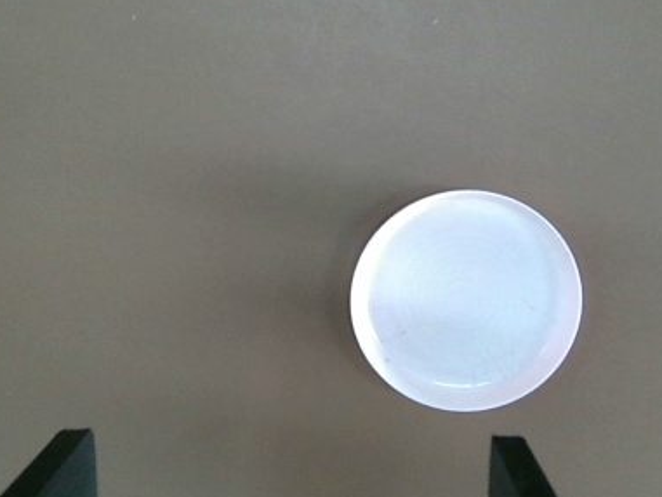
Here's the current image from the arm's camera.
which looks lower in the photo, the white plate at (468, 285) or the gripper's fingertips the gripper's fingertips
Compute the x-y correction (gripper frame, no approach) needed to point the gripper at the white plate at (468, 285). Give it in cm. right by 12 centimeters, down by 5 centimeters
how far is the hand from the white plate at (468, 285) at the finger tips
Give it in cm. about 41 centimeters
